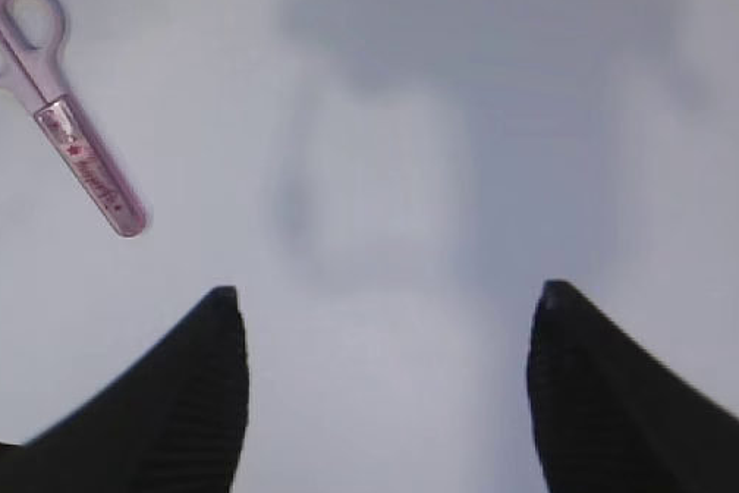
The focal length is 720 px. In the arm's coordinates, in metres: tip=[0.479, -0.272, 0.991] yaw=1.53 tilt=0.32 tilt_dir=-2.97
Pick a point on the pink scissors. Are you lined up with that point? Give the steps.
Pink scissors: at (31, 77)
Going straight down, the gripper lands at: (408, 160)
Gap right in the picture ≈ -0.167 m
Gap up in the picture ≈ 0.037 m
Picture right, in the arm's axes = (cos(yaw), sin(yaw)) = (cos(1.53), sin(1.53)) = (0.041, 0.999)
Picture up, in the arm's axes = (-sin(yaw), cos(yaw)) = (-0.999, 0.041)
Move = gap right · picture right + gap up · picture up = -0.167 · (0.041, 0.999) + 0.037 · (-0.999, 0.041) = (-0.044, -0.165) m
Goal = tip + move = (0.479, -0.272) + (-0.044, -0.165) = (0.435, -0.437) m
Length of the move = √((-0.044)² + (-0.165)²) = 0.171 m
Lined up (within 0.02 m)? 0.171 ≥ 0.02, so no
